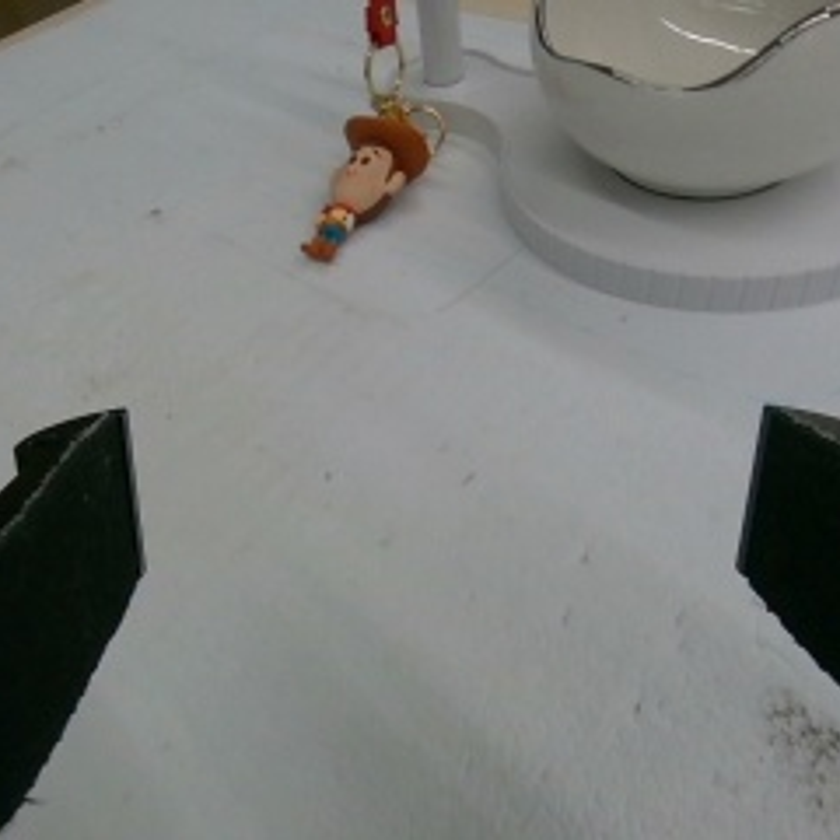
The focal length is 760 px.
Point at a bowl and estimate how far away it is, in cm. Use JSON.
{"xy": [712, 96], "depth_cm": 22.9}
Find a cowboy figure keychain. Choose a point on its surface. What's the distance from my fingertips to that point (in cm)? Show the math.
Where the fingertips would meet: pixel (419, 463), depth: about 11.2 cm
Cowboy figure keychain: pixel (390, 162), depth: about 32.5 cm
Ahead = object depth - fingertip depth = 32.5 - 11.2 = 21.3 cm
Right of the fingertips: about 0.4 cm
Down from the fingertips: about -11.6 cm
Distance = sqrt(ahead^2 + right^2 + down^2) = sqrt(21.3^2 + 0.4^2 + (-11.6)^2) = 24.3 cm
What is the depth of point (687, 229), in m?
0.275
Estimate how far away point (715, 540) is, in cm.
20.6
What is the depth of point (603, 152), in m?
0.276
